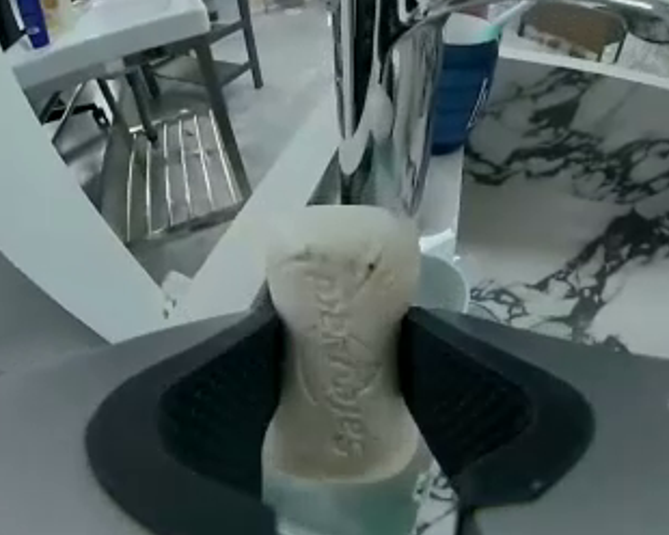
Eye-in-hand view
farther of the point at [285, 132] and the point at [180, 11]: The point at [285, 132].
the point at [385, 20] observed depth: 8.0 cm.
closer: the faucet at [385, 55] or the point at [275, 44]: The faucet at [385, 55].
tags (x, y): No tags visible.
